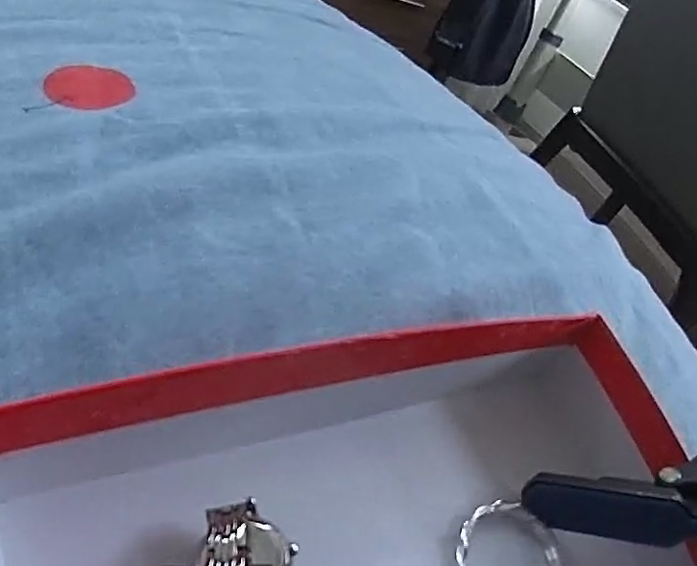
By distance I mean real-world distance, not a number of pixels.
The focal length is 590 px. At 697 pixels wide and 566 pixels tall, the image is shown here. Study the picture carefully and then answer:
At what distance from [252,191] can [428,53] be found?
1449 millimetres

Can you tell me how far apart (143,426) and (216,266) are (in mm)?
78

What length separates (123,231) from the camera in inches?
7.19

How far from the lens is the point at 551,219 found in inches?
12.97

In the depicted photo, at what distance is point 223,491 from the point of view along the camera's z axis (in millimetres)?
131

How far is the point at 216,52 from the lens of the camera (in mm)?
330

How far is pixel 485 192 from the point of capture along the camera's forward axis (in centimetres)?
30.6

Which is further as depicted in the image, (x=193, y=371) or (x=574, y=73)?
(x=574, y=73)

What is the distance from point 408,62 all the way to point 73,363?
423 mm

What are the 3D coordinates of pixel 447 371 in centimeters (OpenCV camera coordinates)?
(3.0, 2.5, 17.1)

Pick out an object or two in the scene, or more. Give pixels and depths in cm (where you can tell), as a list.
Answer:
- red-rimmed white box (271, 369): 12.6 cm
- twisted silver hoop (505, 546)

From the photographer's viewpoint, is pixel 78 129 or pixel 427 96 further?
pixel 427 96

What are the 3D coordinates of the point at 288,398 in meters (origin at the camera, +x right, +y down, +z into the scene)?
(-0.014, 0.028, 0.138)

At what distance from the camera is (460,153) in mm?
335

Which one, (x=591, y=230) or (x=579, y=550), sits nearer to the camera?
(x=579, y=550)

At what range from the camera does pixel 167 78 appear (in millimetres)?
283

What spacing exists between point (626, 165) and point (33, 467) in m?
0.971

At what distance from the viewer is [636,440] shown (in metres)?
0.188
